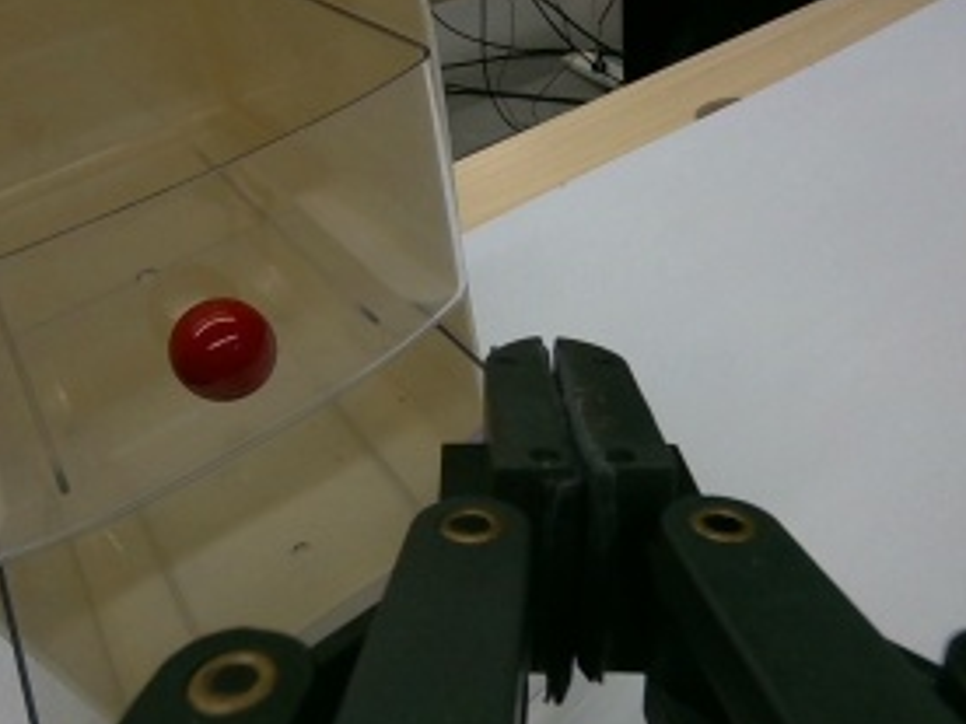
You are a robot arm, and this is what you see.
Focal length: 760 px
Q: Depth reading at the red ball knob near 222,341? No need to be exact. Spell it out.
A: Thirteen centimetres.
